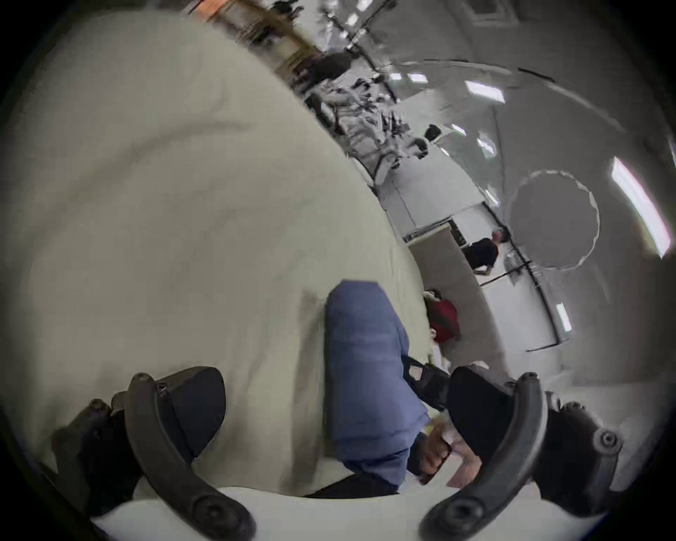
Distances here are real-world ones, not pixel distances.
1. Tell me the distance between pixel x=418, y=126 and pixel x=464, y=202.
11.9 ft or so.
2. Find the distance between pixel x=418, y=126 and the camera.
I'd say 14.5 ft.
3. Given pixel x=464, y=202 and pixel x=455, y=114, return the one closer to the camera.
The nearer one is pixel x=464, y=202.
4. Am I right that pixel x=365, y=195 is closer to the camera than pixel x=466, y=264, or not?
Yes
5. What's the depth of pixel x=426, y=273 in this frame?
About 4.1 ft from the camera.
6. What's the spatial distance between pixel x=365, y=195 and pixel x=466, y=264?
My estimate is 2.8 ft.
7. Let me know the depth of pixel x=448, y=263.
Around 3.9 ft.
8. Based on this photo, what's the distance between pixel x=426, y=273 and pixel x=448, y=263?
Around 0.5 ft, point to point.
